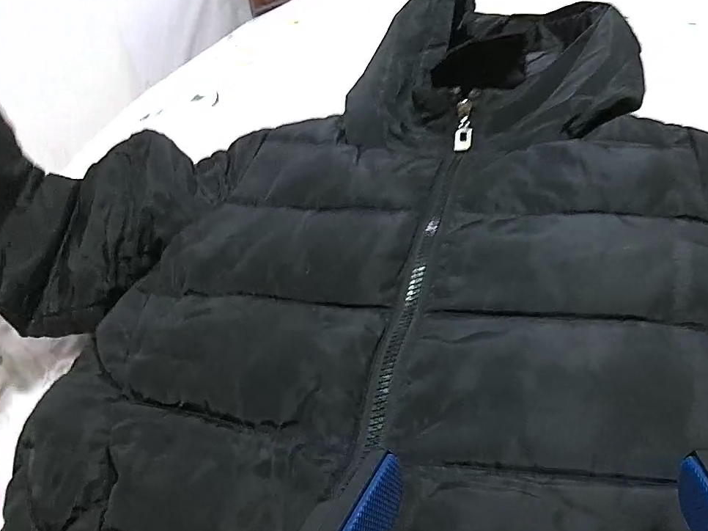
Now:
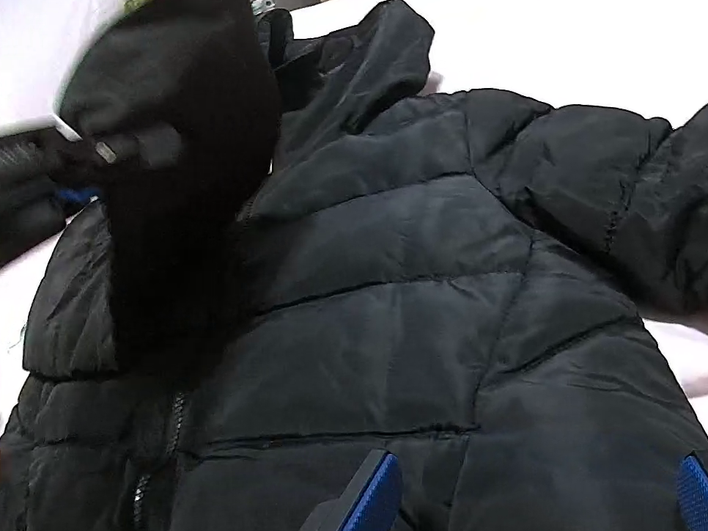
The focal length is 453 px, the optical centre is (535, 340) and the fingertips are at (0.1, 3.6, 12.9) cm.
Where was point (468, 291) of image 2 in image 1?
out of view
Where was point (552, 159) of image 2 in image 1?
out of view
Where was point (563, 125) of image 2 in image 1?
out of view
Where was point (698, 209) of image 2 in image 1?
out of view
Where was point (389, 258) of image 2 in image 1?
[652, 295]
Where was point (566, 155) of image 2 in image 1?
out of view
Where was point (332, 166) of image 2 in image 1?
[563, 170]
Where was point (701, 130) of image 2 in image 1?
out of view
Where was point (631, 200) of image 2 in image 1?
out of view
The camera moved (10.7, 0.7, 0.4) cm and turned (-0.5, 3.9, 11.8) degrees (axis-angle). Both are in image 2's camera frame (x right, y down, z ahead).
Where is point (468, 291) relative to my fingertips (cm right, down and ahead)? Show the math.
In image 1: out of view, so can't triangulate
Depth by eye: about 19.0 cm
Right of the camera = (x - centre x) * depth / focal length = (468 - 535) * 19.0 / 453 = -2.8 cm
Down from the camera = (y - centre y) * depth / focal length = (291 - 340) * 19.0 / 453 = -2.1 cm
Offset = (right, down, depth) - fingertips = (-2.8, -2.1, 19.0) - (0.1, 3.6, 12.9) = (-2.9, -5.7, 6.1) cm
Would closing now pinch that exact spot? no
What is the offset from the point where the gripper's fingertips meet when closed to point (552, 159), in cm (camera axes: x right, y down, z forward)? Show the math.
In image 1: out of view, so can't triangulate
Depth by eye: about 23.1 cm
Right of the camera: about 0.9 cm
Down from the camera: about -9.8 cm
Offset = (right, down, depth) - fingertips = (0.9, -9.8, 23.1) - (0.1, 3.6, 12.9) = (0.8, -13.4, 10.2) cm
Would closing now pinch that exact spot? no
